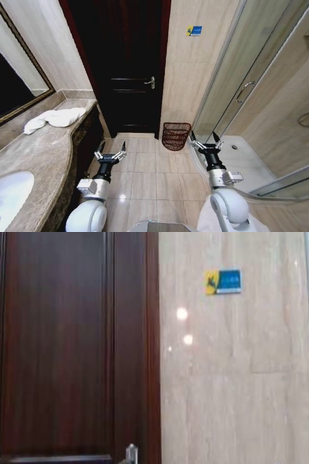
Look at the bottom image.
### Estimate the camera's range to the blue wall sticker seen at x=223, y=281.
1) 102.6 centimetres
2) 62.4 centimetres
1

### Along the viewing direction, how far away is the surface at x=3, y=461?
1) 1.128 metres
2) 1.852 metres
1

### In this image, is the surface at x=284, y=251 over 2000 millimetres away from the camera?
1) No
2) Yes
1

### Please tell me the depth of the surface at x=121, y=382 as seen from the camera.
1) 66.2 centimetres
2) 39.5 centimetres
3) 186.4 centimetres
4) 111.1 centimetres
4

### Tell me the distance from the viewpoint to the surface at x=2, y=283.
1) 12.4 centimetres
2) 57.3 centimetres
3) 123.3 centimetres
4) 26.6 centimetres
3

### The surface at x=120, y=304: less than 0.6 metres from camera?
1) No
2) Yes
1

